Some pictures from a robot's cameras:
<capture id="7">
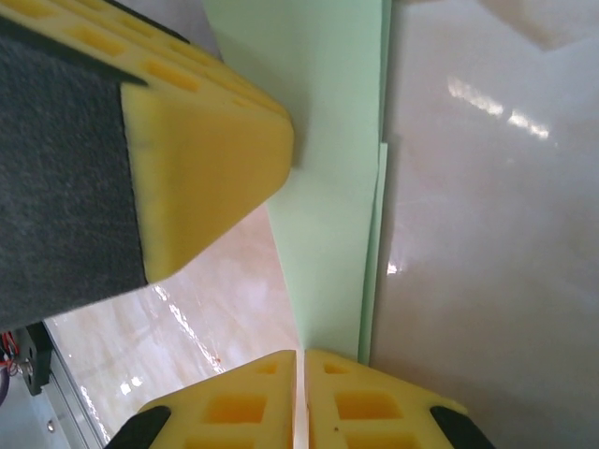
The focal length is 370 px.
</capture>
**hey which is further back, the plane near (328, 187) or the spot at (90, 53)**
plane near (328, 187)

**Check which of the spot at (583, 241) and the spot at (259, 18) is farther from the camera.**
spot at (259, 18)

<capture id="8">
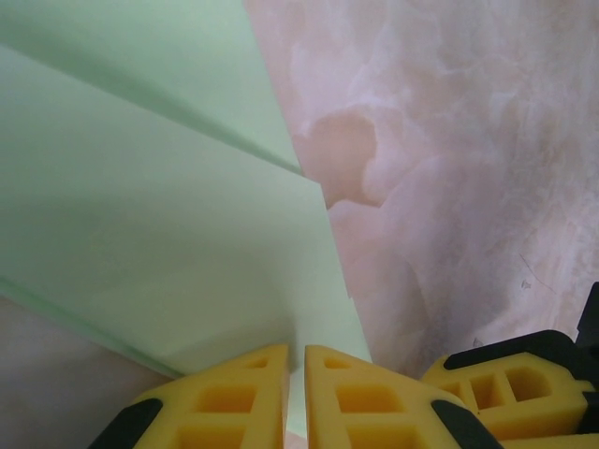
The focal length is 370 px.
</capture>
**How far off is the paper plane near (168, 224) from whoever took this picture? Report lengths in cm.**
7.2

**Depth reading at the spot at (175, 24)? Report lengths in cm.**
6.7

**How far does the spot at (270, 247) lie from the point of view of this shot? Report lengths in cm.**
8.8

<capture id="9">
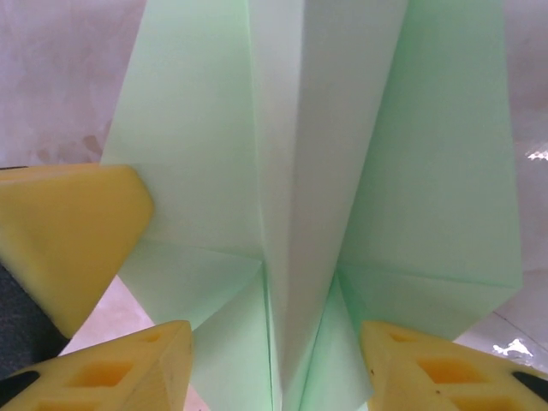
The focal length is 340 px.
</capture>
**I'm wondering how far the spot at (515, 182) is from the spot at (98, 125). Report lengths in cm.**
15.2

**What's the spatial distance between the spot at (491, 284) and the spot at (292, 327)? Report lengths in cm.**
5.5

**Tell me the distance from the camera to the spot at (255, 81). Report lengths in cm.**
8.9

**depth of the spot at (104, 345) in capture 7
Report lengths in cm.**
19.6

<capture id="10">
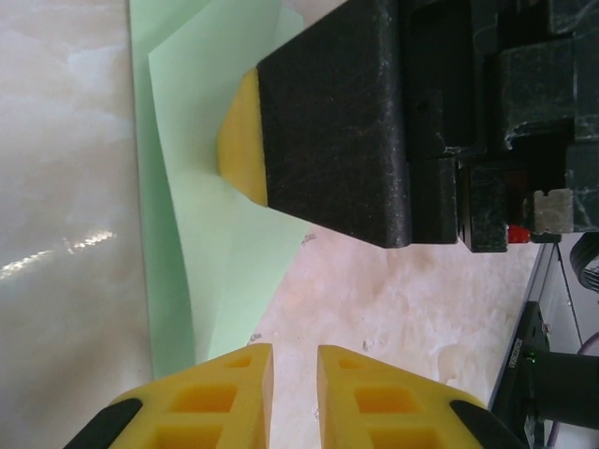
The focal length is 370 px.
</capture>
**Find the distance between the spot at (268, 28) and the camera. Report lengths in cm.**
17.1

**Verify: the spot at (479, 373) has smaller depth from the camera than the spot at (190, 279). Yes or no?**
no

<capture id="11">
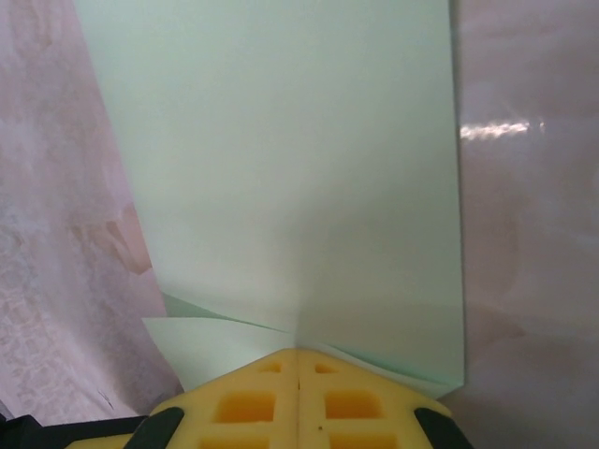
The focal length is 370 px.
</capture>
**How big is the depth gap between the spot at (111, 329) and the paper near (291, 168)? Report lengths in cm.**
8.8

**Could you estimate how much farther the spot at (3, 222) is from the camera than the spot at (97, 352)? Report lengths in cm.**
3.9

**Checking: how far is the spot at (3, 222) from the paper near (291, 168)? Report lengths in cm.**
23.4

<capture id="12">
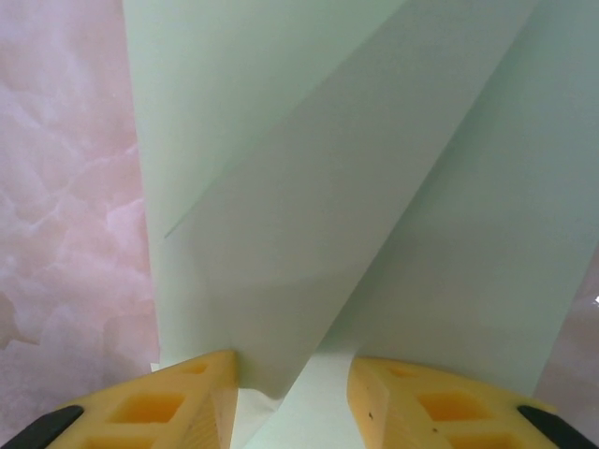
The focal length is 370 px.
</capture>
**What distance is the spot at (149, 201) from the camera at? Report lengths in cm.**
9.5

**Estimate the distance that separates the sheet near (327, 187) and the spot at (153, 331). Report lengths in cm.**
7.3

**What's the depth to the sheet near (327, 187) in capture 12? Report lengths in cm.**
7.6

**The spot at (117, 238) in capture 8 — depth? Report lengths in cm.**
6.6

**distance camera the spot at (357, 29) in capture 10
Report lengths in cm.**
7.3

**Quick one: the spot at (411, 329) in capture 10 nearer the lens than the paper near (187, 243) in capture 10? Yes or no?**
no

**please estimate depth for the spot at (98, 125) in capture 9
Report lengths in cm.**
14.4

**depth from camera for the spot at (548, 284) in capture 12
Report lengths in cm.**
6.6

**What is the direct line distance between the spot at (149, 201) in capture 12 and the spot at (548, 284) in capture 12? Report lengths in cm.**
9.0

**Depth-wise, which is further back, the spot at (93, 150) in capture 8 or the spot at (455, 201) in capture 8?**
spot at (455, 201) in capture 8

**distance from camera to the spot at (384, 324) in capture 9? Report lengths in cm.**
8.5

